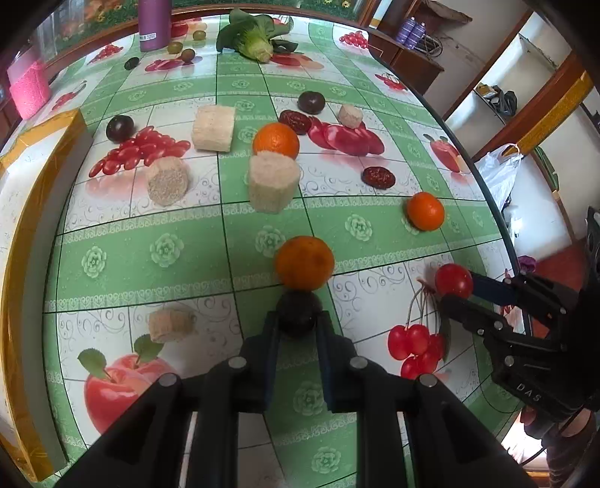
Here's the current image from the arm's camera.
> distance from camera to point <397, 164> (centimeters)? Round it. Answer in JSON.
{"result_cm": 21}
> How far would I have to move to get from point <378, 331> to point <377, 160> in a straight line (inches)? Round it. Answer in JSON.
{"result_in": 6}
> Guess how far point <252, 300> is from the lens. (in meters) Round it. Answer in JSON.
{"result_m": 0.13}
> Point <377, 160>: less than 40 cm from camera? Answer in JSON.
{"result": true}
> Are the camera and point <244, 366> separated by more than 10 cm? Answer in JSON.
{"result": false}
